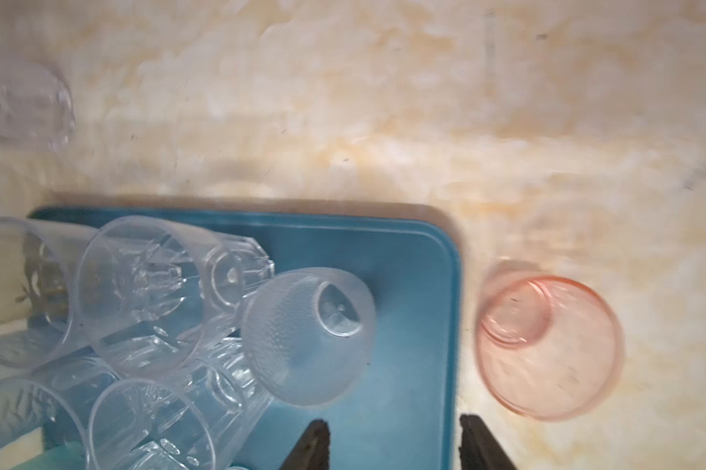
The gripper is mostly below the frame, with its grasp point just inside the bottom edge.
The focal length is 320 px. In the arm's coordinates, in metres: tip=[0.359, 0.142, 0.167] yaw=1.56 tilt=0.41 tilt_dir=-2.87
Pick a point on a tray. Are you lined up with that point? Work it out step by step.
Tray: at (391, 422)
Going straight down, the gripper lands at: (417, 319)
Offset right in the image ≈ -0.020 m
Offset up in the image ≈ -0.082 m
Image right, in the arm's axes = (cos(yaw), sin(yaw)) = (cos(1.56), sin(1.56)) = (0.011, 1.000)
Image up, in the arm's axes = (-sin(yaw), cos(yaw)) = (-1.000, 0.011)
Move = offset right * image right + offset up * image up = -0.020 * (0.011, 1.000) + (-0.082) * (-1.000, 0.011) = (0.082, -0.021) m
Target = tip + move = (0.359, 0.142) + (0.082, -0.021) = (0.441, 0.121) m
Length of the move = sqrt(0.082^2 + (-0.021)^2) = 0.085 m
Lined up (within 0.02 m)? 0.085 >= 0.02, so no
